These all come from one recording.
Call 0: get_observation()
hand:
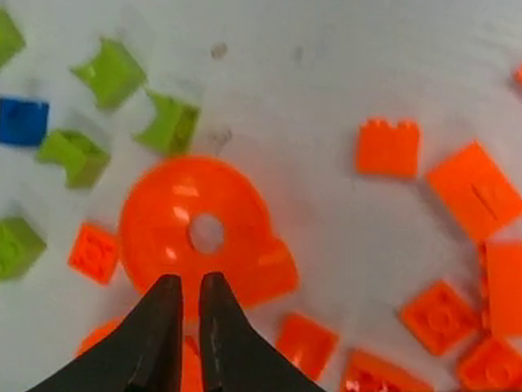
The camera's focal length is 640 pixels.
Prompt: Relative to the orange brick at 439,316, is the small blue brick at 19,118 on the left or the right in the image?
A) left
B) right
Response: A

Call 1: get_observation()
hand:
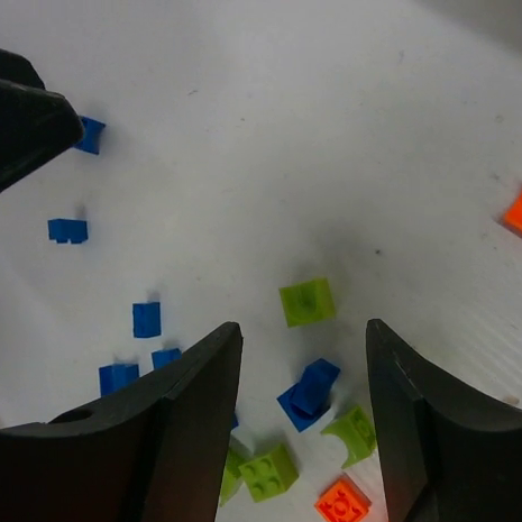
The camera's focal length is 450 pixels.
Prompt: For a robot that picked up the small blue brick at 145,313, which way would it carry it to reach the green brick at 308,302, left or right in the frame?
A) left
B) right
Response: B

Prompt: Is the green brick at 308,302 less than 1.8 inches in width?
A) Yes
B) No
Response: A

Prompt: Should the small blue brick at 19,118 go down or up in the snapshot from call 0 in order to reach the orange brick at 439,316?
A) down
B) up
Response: A

